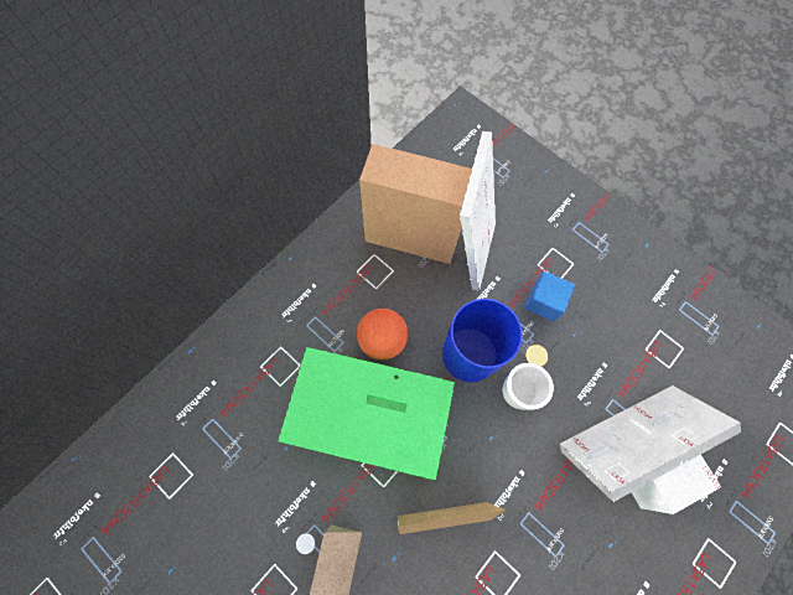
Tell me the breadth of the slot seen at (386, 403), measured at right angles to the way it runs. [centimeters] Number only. 0.9
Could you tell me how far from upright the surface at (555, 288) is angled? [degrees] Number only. 90
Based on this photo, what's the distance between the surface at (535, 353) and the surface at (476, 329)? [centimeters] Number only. 7.4
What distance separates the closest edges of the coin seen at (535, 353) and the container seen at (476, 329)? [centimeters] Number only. 3.3
